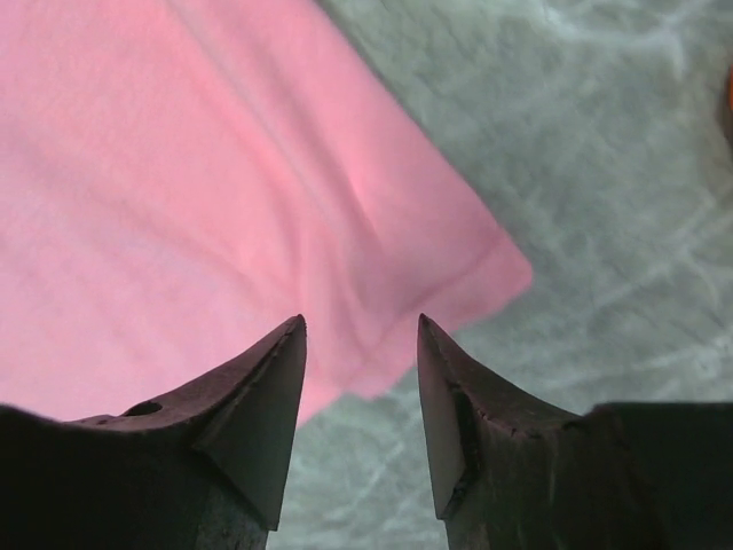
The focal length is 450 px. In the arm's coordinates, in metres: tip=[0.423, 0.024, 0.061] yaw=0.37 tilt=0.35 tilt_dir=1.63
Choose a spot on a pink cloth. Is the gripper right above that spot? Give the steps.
Pink cloth: at (214, 178)
Going straight down, the gripper lands at: (351, 258)
Error right in the image ≈ -0.049 m
Error up in the image ≈ 0.037 m
Image right, in the arm's axes = (cos(yaw), sin(yaw)) = (cos(0.37), sin(0.37)) = (0.932, 0.362)
Image up, in the arm's axes = (-sin(yaw), cos(yaw)) = (-0.362, 0.932)
Move = error right × image right + error up × image up = -0.049 × (0.932, 0.362) + 0.037 × (-0.362, 0.932) = (-0.059, 0.017) m
Target = tip + move = (0.423, 0.024) + (-0.059, 0.017) = (0.364, 0.041) m
Length of the move = √((-0.059)² + 0.017²) = 0.061 m
Lined up (within 0.02 m)? 0.061 ≥ 0.02, so no
